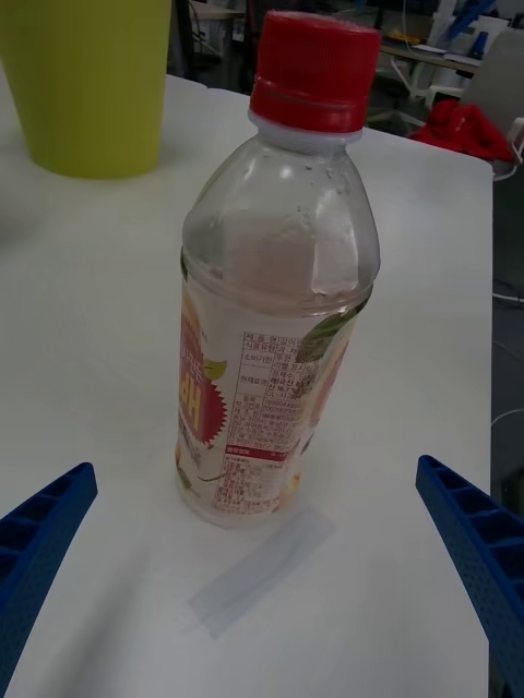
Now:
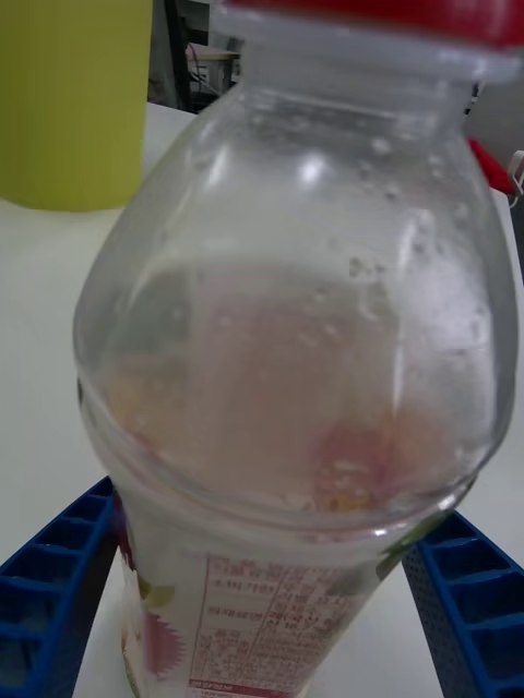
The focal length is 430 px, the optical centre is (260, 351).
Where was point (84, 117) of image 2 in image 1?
[114, 96]
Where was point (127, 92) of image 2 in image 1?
[150, 73]
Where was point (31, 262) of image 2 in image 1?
[75, 222]
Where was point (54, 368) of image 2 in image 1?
[107, 304]
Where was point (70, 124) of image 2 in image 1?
[102, 103]
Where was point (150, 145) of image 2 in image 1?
[162, 116]
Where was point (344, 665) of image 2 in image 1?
[323, 490]
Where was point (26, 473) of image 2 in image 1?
[99, 374]
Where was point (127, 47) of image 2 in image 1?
[151, 34]
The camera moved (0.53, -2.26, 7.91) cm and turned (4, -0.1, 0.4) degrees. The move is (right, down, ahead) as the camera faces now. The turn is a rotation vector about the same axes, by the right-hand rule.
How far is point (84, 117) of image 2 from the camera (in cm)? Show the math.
Match in image 1: (114, 96)
Lens distortion: small
Without the rotation = (114, 96) rotated by (-4, 0.1, -0.4) degrees = (119, 136)
Parallax in x = 119 - 84 = 35 px
Pixels from centre = 119 - 260 = -141 px
Depth = (focal length * move right - pixels from centre * move ahead) / parallax = (430 * 0.53 - (-141) * 7.91) / 35 = (227.9 - (-1115.31)) / 35 = 1343.21 / 35 = 38.4 cm
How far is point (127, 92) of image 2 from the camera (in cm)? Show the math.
Match in image 1: (150, 73)
Lens distortion: small
Without the rotation = (150, 73) rotated by (-4, 0.1, -0.4) degrees = (154, 115)
Parallax in x = 154 - 127 = 27 px
Pixels from centre = 154 - 260 = -106 px
Depth = (focal length * move right - pixels from centre * move ahead) / parallax = (430 * 0.53 - (-106) * 7.91) / 27 = (227.9 - (-838.46)) / 27 = 1066.36 / 27 = 39.5 cm
